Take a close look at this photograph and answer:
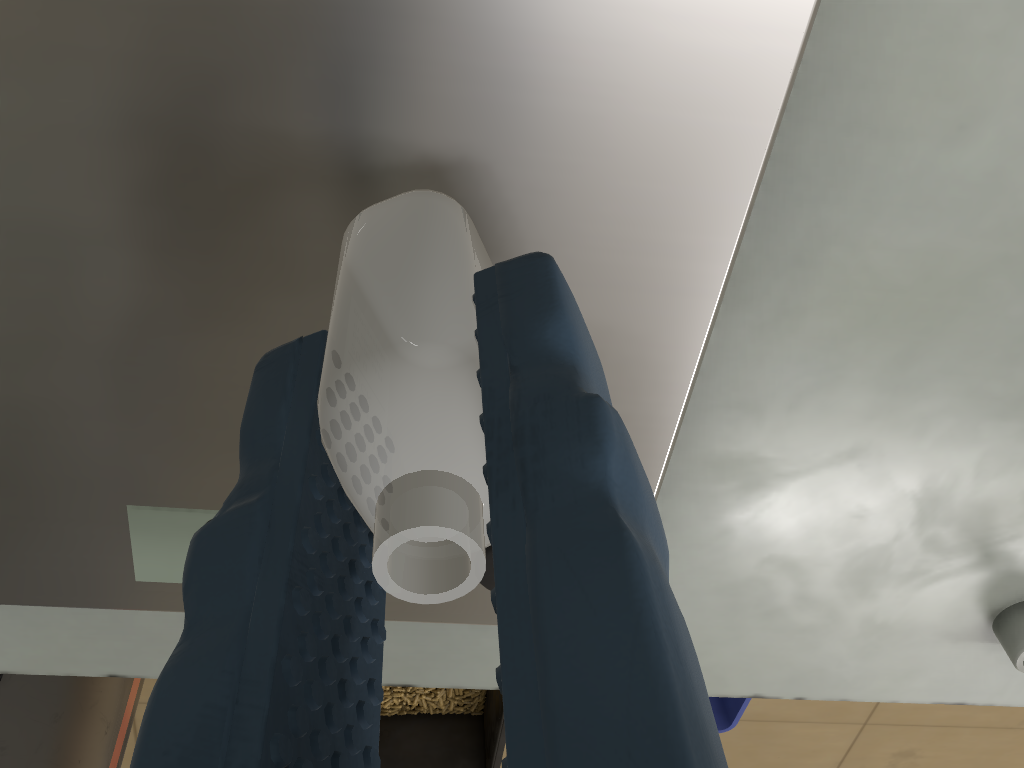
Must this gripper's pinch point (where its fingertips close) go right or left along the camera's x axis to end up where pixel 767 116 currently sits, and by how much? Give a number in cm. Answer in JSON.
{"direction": "right", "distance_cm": 4.5}

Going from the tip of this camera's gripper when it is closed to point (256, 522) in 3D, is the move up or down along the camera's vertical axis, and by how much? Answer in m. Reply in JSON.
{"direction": "down", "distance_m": 0.022}

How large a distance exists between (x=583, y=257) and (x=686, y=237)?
19 millimetres

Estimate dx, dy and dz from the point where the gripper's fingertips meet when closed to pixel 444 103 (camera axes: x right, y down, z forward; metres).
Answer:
(-0.009, -0.039, 0.022)

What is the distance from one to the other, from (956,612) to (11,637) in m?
0.260

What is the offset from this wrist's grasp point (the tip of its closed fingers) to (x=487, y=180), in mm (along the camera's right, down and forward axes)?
(-2, -28, 30)

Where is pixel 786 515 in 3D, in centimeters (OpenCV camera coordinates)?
(7.0, 3.4, 24.9)

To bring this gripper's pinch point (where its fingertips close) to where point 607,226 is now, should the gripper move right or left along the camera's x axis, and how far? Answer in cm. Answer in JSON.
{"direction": "right", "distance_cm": 1.9}

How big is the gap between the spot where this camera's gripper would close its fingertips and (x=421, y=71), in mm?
48

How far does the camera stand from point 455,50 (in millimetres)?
153

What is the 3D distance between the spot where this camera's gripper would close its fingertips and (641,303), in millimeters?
56

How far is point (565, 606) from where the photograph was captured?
80 millimetres

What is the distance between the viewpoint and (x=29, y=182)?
0.530ft

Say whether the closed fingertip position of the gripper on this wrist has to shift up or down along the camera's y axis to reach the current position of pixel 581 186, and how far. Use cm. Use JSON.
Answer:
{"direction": "up", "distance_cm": 2.7}

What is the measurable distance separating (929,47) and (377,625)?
14.3cm

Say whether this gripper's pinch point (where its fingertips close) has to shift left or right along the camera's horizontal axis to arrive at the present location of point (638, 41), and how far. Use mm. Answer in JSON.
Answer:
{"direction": "right", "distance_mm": 22}

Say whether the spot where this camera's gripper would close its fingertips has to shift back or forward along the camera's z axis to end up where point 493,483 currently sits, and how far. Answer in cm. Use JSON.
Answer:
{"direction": "back", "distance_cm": 4.0}

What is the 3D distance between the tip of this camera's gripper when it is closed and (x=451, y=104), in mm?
45

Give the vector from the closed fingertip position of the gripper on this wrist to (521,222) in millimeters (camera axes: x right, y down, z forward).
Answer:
(4, -22, 36)

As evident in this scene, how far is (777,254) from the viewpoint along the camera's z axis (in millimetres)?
201
